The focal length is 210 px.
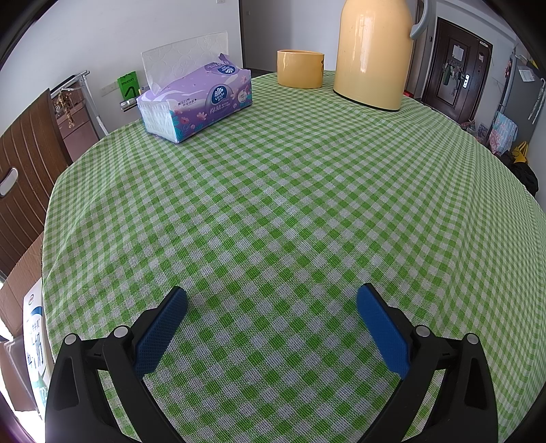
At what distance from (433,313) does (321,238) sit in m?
0.096

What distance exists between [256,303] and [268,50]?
3.499 metres

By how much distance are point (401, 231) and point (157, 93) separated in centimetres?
28.3

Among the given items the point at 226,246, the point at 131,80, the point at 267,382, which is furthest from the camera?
the point at 131,80

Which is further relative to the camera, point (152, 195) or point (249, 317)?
point (152, 195)

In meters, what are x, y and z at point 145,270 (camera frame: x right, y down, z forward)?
(-0.086, 0.029, 0.123)

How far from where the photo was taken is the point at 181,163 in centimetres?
19.0

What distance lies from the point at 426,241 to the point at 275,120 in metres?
0.211

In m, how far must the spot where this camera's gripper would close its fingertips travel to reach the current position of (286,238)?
0.031

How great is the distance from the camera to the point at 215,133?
219 mm

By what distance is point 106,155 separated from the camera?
22.4 centimetres

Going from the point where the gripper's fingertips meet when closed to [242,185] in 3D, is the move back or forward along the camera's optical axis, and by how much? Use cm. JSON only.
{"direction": "forward", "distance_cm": 3.6}

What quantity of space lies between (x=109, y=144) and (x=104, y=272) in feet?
0.823

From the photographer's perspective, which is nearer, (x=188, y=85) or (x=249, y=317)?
(x=249, y=317)

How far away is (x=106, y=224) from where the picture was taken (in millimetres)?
146

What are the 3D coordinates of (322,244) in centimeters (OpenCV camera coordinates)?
(3.3, 1.0, 13.4)

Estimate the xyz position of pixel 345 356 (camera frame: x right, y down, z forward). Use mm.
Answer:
(39, 69, 92)

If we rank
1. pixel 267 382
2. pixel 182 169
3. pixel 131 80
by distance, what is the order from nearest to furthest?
pixel 267 382 → pixel 182 169 → pixel 131 80

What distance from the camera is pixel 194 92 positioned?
18.0 cm

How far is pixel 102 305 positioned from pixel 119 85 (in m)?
2.682

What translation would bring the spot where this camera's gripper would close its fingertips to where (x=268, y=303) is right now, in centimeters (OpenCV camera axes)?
(-0.1, 0.7, -1.9)

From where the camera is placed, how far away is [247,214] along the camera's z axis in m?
0.149

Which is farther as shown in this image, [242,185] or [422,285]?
[242,185]

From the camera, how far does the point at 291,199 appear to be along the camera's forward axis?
157mm

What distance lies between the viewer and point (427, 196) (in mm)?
161

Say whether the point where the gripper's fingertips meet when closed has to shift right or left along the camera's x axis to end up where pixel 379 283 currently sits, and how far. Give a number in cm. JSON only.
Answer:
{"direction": "right", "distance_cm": 6.8}

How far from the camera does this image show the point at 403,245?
0.132 meters
